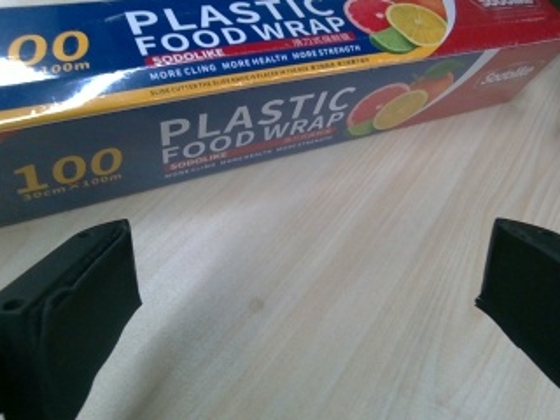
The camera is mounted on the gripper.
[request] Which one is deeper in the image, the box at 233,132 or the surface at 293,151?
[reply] Of the surface at 293,151 and the box at 233,132, the more distant from the viewpoint is the surface at 293,151.
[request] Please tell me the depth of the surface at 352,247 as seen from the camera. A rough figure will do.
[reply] The z-distance from the camera to the surface at 352,247 is 18 centimeters.
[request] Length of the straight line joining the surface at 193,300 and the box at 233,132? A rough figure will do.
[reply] Taking depth into account, the surface at 193,300 and the box at 233,132 are 7 centimeters apart.
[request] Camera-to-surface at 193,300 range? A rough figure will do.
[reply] From the lens, the surface at 193,300 is about 15 centimeters away.
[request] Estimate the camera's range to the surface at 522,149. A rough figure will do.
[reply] The camera is separated from the surface at 522,149 by 23 centimeters.
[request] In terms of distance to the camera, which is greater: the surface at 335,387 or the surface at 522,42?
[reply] Of the surface at 335,387 and the surface at 522,42, the camera is farther from the surface at 522,42.
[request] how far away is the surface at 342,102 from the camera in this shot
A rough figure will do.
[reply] The distance between the camera and the surface at 342,102 comes out to 17 centimeters.
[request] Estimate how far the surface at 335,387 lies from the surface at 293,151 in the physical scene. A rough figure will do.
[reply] The distance separating the surface at 293,151 and the surface at 335,387 is roughly 11 centimeters.
